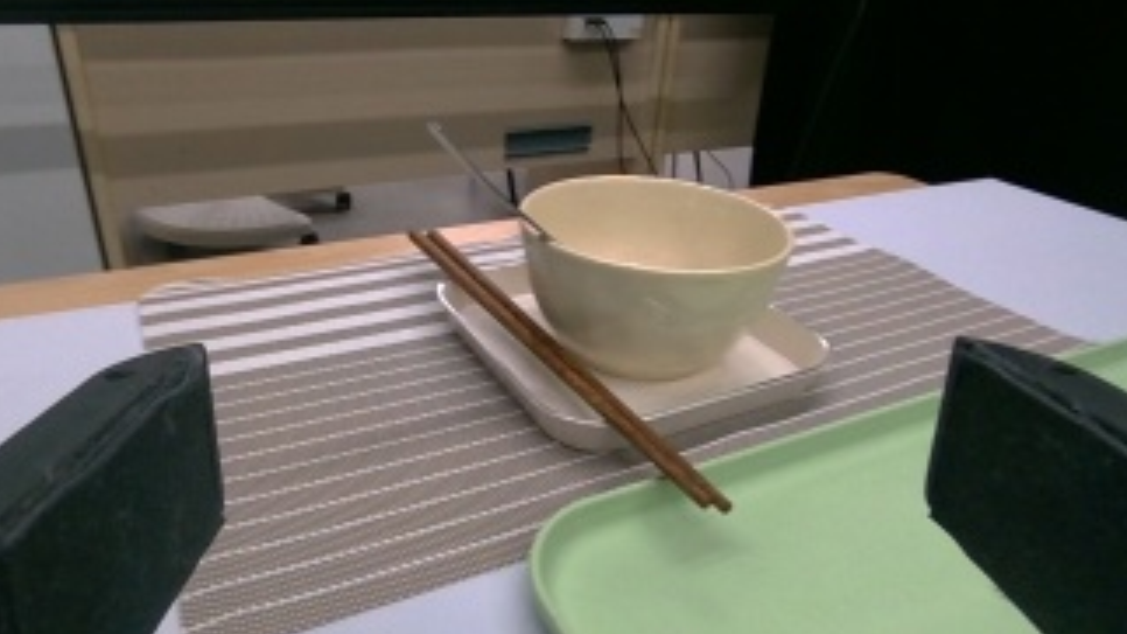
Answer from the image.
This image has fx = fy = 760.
**Question:** How much is the width of the cream bowl? No need to be exact. Answer in a sentence.
**Answer:** My estimate is 0.10 m.

